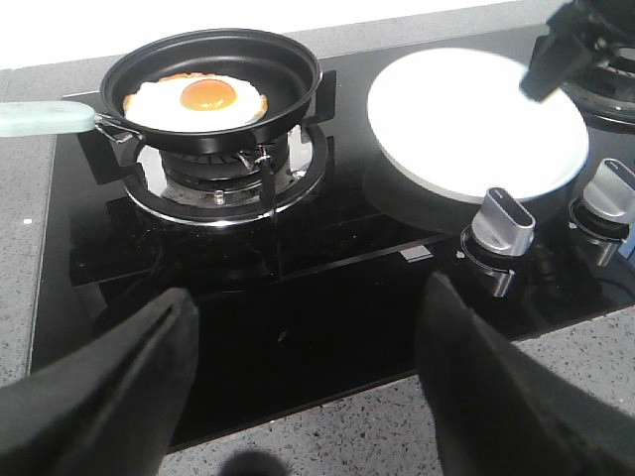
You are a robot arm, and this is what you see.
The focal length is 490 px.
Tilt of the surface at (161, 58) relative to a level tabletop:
64°
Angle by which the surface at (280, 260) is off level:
0°
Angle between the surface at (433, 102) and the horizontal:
25°
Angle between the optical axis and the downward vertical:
45°
